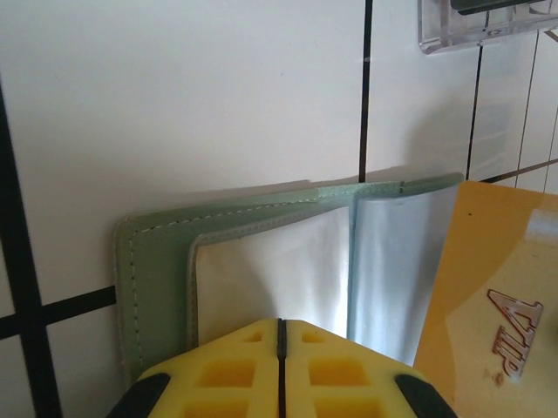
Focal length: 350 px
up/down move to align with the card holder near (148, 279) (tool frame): 3 cm up
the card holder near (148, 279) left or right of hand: Left
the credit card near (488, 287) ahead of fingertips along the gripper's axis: 3 cm
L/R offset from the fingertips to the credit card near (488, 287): 7 cm to the right
